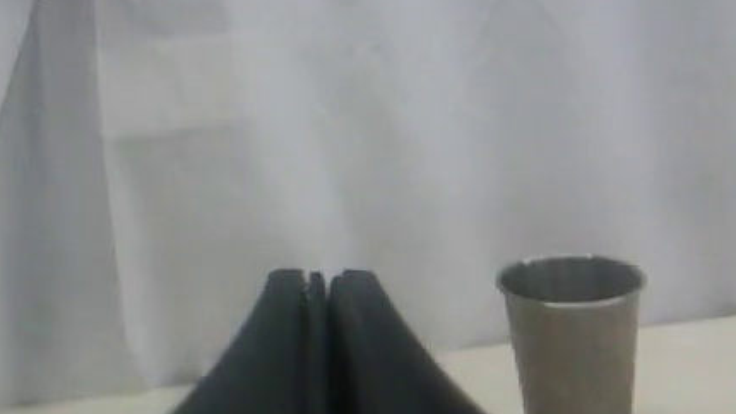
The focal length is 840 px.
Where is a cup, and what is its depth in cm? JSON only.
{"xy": [572, 363], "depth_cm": 50.7}
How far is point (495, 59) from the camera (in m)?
0.682
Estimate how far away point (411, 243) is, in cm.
70.9
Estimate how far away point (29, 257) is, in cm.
68.5
